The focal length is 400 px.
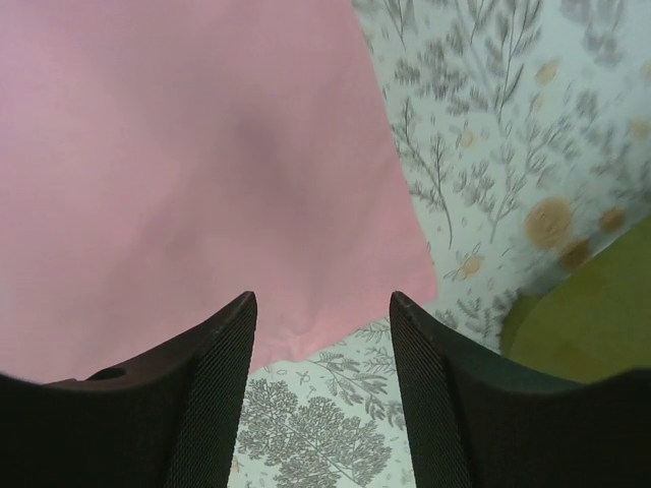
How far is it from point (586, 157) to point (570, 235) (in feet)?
0.20

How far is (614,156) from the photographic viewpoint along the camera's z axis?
11.49 inches

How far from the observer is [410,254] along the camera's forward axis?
0.954 feet

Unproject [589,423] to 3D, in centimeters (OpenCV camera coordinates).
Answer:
(2.8, 1.9, 4.2)

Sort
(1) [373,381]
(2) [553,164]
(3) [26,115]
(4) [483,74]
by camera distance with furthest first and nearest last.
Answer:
1. (1) [373,381]
2. (2) [553,164]
3. (4) [483,74]
4. (3) [26,115]

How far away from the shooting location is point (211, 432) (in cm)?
9.2

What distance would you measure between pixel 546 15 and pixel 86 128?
0.967ft

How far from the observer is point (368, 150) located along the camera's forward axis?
0.26 metres

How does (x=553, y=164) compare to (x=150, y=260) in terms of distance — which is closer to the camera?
(x=150, y=260)

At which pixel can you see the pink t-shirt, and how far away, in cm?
(183,172), 24.9 cm

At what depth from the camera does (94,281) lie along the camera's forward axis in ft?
0.86

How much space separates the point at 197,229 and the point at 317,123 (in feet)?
0.34

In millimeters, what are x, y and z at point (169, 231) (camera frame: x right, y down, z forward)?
(-102, -11, 259)

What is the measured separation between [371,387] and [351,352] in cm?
3.9

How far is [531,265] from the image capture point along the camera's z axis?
30.9cm

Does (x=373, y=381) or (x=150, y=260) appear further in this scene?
(x=373, y=381)

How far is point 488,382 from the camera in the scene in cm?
6.7

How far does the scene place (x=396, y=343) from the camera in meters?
0.14
